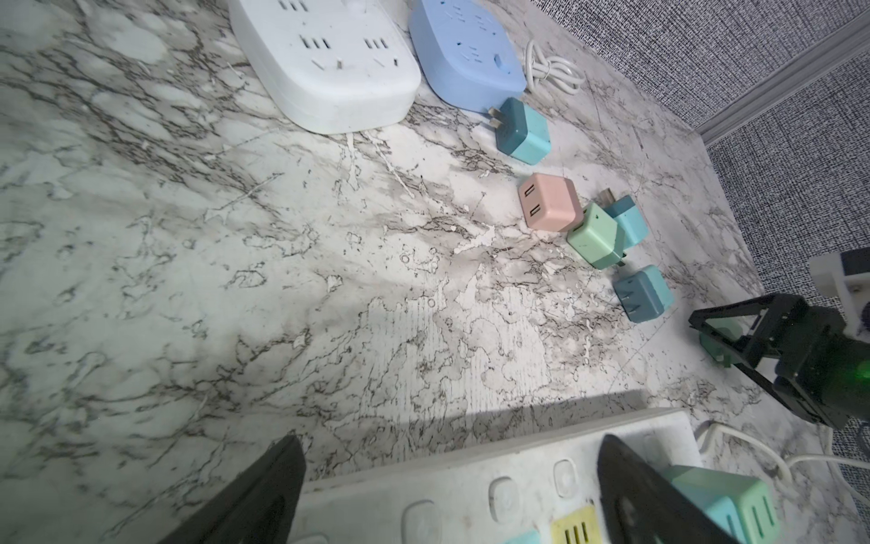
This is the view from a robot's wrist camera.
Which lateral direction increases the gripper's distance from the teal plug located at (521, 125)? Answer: left
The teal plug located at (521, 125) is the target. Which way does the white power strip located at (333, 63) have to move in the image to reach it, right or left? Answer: right
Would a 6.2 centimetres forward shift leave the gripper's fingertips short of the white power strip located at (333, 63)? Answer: Yep.
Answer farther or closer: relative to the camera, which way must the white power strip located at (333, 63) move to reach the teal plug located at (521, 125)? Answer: farther
